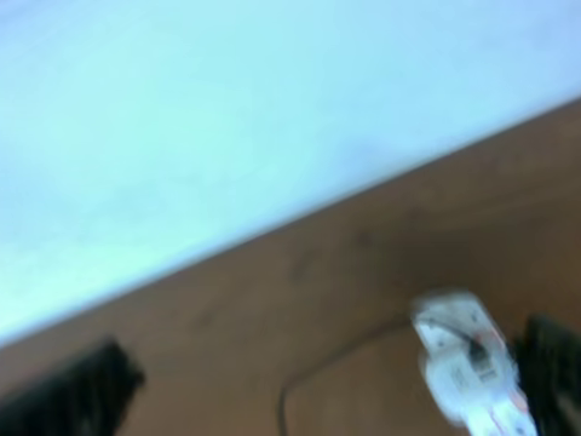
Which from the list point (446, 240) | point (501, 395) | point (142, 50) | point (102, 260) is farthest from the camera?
point (102, 260)

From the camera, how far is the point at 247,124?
1.481ft

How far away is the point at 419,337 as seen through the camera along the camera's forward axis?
0.40 metres

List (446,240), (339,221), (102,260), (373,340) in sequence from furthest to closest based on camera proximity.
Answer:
1. (102,260)
2. (339,221)
3. (446,240)
4. (373,340)

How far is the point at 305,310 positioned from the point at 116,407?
1.229 ft

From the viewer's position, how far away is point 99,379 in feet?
0.30

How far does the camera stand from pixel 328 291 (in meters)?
0.47

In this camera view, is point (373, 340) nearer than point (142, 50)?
No

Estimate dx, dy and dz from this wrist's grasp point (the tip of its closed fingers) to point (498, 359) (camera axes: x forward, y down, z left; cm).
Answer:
(21.4, 8.0, -16.4)

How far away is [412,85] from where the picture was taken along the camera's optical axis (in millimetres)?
453

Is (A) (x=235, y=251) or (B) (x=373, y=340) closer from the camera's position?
(B) (x=373, y=340)

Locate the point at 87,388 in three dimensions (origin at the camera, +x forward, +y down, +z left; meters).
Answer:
(0.089, 0.038, 0.045)

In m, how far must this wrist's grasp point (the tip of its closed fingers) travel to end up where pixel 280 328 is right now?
0.38

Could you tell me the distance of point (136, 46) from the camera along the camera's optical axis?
0.37m

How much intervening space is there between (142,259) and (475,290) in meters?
0.45

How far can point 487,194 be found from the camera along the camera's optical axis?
46.7 centimetres

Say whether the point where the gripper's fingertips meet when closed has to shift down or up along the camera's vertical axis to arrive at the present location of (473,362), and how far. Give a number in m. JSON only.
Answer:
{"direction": "down", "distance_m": 0.084}

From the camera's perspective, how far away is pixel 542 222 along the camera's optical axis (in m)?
0.42

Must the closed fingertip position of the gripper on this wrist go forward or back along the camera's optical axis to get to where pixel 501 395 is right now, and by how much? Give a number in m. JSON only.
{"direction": "forward", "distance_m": 0.207}

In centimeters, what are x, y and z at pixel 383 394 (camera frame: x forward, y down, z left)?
(37.6, 17.1, -9.0)

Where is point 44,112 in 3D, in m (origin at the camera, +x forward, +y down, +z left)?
(0.403, -0.106, 0.246)

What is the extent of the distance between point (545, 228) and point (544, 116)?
182 mm

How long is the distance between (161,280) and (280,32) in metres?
0.38

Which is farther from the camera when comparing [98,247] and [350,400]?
[98,247]

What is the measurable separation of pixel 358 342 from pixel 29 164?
0.41 metres

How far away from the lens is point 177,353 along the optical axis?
49.0 centimetres

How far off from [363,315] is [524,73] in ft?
1.17
